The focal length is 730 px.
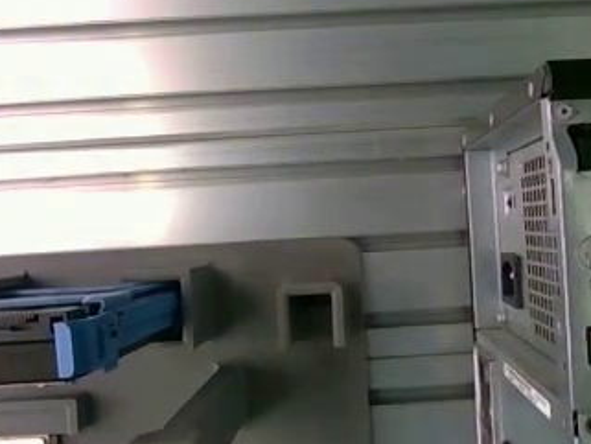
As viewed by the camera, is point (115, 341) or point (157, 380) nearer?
point (115, 341)

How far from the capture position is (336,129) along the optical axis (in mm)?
380

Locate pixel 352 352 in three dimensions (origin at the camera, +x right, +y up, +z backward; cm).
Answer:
(3.0, -6.7, -37.3)

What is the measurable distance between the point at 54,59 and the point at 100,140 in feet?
0.161

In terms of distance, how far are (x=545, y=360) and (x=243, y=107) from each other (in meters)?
0.200

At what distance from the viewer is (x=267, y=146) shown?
38.2 centimetres

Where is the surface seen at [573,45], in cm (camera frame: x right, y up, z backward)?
(14.7, 9.4, -37.0)

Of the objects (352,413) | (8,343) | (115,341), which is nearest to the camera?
(8,343)

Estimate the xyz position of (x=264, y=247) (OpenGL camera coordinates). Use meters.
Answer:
(-0.015, -0.013, -0.379)

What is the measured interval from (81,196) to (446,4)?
0.215 meters

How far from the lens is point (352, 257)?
374 mm

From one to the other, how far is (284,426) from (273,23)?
8.19 inches

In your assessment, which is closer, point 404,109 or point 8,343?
point 8,343

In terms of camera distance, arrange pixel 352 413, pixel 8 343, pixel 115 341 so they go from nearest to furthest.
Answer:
1. pixel 8 343
2. pixel 115 341
3. pixel 352 413

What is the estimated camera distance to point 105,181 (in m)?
0.389

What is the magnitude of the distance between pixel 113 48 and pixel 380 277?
183mm

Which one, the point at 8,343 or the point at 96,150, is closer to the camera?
the point at 8,343

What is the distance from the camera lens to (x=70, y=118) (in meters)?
0.391

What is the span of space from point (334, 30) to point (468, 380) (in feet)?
0.642

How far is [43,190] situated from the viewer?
392 millimetres

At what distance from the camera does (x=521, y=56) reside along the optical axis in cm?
37.2

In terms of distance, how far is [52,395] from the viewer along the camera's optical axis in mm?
381

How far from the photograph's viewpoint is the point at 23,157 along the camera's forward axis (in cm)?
39.3
